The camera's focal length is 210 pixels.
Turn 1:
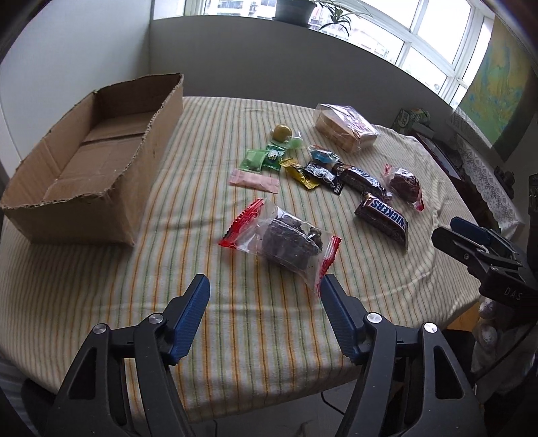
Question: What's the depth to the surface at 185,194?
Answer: Roughly 17.9 cm.

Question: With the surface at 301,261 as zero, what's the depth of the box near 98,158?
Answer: 4.2 cm more distance.

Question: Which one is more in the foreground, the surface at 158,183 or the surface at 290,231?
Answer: The nearer one is the surface at 290,231.

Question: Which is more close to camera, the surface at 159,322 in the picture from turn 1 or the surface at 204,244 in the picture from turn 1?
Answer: Pretty sure it's the surface at 159,322 in the picture from turn 1.

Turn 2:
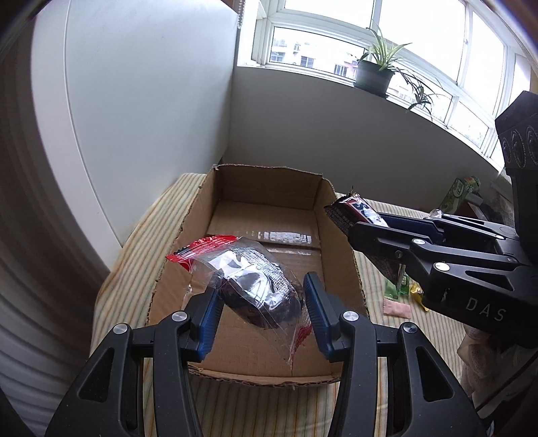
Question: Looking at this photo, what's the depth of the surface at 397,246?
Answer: 9.2 cm or so.

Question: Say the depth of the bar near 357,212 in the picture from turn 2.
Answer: The bar near 357,212 in the picture from turn 2 sits about 12.5 cm away.

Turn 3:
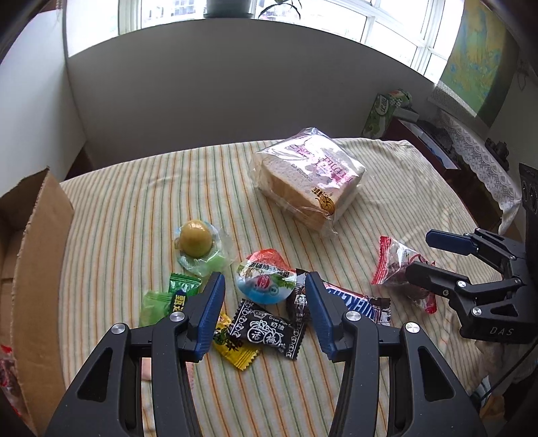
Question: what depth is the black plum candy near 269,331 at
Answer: Its depth is about 12.3 cm.

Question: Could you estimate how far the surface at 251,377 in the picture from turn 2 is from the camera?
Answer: I'd estimate 14.6 cm.

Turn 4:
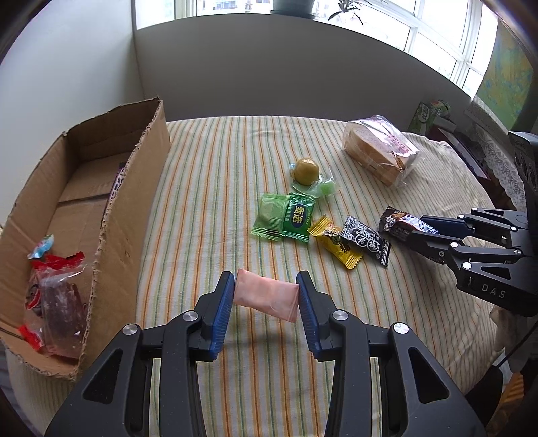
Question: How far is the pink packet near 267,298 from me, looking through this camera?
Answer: Somewhere near 11.3 cm.

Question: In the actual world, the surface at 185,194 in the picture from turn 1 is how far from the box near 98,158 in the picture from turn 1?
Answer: Best guess: 14.5 cm.

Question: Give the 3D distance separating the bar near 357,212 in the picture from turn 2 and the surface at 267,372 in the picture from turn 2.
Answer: That's roughly 15.6 cm.

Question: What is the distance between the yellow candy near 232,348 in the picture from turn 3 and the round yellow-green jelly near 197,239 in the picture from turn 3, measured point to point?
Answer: Roughly 8.3 cm in a straight line.

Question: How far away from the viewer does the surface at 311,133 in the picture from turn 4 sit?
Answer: I'd say 25.8 cm.

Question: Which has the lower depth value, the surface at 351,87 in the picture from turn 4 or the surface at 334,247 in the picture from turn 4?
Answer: That would be the surface at 334,247 in the picture from turn 4.

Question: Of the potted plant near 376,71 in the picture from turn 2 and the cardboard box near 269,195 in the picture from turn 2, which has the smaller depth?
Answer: The cardboard box is closer.

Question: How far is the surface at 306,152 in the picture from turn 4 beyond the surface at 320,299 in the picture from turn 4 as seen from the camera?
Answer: The surface at 306,152 in the picture from turn 4 is 14.0 cm farther back.

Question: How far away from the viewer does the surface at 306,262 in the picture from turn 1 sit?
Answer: I'd estimate 14.3 cm.

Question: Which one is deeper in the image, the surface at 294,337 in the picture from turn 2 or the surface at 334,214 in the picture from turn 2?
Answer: The surface at 334,214 in the picture from turn 2 sits farther back.

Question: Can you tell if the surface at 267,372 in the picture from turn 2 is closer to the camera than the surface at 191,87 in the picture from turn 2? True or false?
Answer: true

